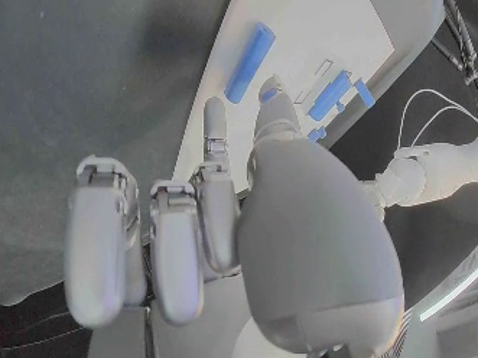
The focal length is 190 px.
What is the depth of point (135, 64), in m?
0.092
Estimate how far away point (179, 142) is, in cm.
17.4
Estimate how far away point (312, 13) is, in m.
0.133
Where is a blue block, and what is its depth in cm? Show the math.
Location: (251, 61)
Edge pixels: (230, 101), (266, 28)
Size in pixels = sqrt((266 - 230)**2 + (101 - 28)**2) = 81 px
Real size ~ 5.0 cm
Depth = focal length * real size / size in pixels = 190 * 5.0 / 81 = 11.7 cm
